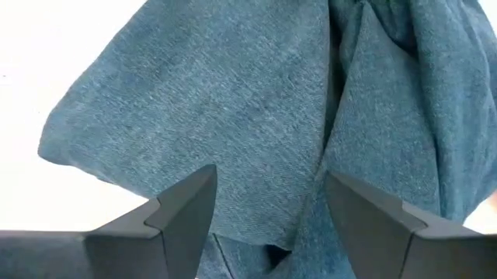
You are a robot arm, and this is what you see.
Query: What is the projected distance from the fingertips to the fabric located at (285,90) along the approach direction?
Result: 4.1 centimetres more.
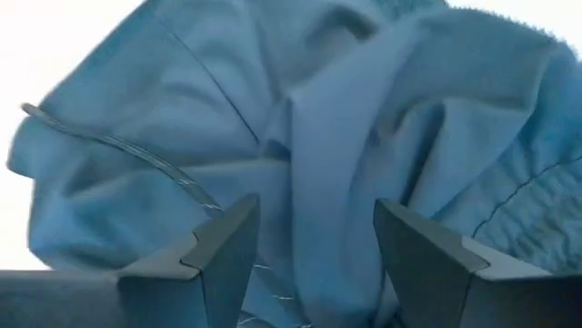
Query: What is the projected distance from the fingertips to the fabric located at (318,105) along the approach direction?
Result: 7.5 centimetres more.
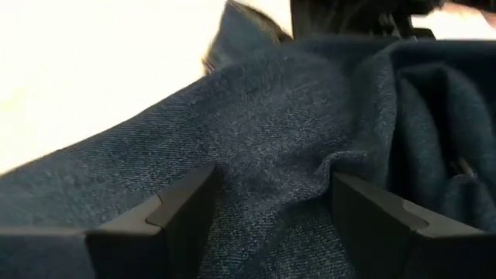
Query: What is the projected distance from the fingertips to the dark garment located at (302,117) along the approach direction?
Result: 2.3 centimetres more.
